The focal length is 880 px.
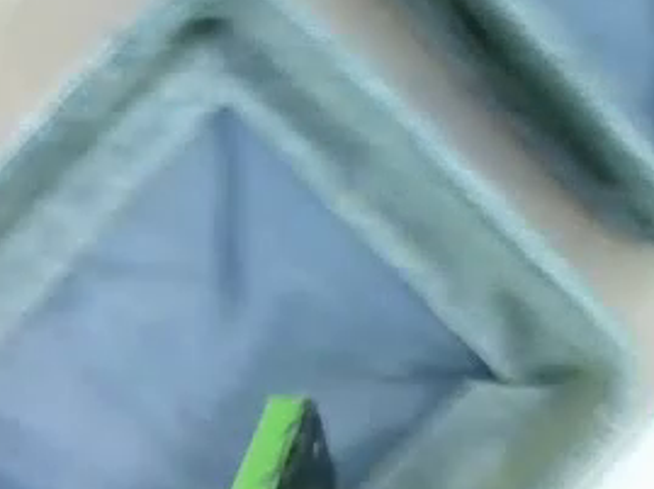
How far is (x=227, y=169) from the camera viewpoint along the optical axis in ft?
1.192

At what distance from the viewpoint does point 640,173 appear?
296mm

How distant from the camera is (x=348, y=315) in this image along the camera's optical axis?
0.368m

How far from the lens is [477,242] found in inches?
12.35

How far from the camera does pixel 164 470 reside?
36.7cm

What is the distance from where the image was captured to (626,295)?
1.250 feet

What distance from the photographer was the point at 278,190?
0.365 metres

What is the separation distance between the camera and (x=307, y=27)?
0.282 m

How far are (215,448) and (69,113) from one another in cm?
15.5

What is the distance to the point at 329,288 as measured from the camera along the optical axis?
36.8 centimetres

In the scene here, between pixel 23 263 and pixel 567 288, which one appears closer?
pixel 567 288

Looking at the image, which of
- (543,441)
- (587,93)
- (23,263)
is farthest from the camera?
(23,263)

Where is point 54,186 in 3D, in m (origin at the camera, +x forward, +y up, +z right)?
(0.354, 0.023, -0.113)

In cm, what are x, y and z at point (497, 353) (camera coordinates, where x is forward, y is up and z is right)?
(36.2, -4.6, 7.0)

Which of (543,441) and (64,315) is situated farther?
(64,315)

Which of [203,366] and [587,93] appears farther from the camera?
[203,366]

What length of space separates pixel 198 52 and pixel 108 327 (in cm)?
12.0

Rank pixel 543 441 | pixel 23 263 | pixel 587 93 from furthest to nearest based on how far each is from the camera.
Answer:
pixel 23 263, pixel 543 441, pixel 587 93

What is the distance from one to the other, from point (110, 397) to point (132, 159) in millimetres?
101

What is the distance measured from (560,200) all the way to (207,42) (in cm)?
16.7

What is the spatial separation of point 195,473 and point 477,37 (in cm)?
21.8

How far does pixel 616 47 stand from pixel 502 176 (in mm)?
80

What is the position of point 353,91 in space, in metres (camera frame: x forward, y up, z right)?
(0.292, 0.051, 0.009)
